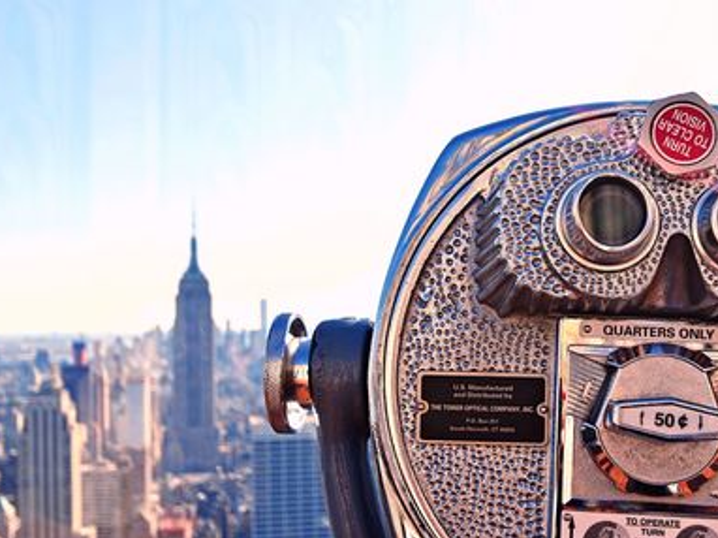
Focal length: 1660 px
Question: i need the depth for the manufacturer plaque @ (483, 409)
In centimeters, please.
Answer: Approximately 80.4 cm

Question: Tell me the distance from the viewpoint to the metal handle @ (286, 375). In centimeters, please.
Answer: Approximately 86.1 cm

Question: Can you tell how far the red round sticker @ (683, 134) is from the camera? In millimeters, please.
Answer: Approximately 797 mm

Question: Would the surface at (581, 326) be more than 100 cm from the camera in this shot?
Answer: No

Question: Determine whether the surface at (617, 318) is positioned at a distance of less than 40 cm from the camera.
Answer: No

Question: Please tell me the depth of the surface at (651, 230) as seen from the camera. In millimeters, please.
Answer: Approximately 785 mm

